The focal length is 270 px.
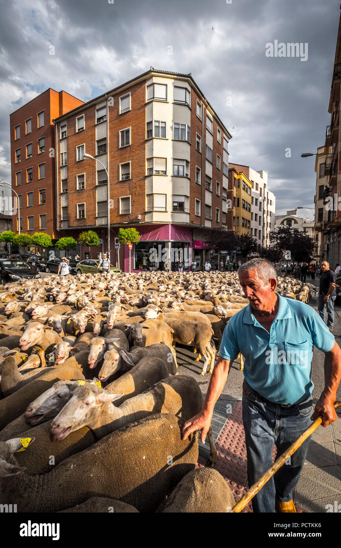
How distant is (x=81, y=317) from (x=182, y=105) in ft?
93.9

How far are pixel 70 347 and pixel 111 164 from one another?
30.5m

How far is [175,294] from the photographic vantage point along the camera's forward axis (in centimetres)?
1036

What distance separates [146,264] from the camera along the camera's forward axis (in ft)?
96.6

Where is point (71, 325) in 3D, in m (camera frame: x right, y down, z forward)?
(-2.34, 1.22, 6.42)

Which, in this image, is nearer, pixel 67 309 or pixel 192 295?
pixel 67 309

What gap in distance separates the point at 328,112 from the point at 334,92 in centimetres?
836

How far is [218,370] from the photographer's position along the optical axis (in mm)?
2297

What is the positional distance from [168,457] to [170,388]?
0.80 meters

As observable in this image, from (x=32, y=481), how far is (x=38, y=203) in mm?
44458

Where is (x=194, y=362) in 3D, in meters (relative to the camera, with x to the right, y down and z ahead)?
(0.59, 2.20, 6.77)

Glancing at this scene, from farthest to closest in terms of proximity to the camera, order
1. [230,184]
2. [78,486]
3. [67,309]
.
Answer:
[230,184]
[67,309]
[78,486]

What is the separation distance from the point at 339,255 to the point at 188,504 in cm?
2654

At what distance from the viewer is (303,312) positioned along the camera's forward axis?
7.16 feet

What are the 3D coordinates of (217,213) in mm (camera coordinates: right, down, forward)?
(6598, -8531, 38031)

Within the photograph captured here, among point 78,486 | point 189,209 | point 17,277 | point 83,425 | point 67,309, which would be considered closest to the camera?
point 78,486

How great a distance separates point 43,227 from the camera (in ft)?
130

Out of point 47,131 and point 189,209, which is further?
point 47,131

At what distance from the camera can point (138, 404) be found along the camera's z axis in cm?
291

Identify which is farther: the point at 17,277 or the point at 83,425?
the point at 17,277

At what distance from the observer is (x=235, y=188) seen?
47.2 metres

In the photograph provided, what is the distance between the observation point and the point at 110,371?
3.98 metres

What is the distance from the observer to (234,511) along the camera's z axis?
172 centimetres
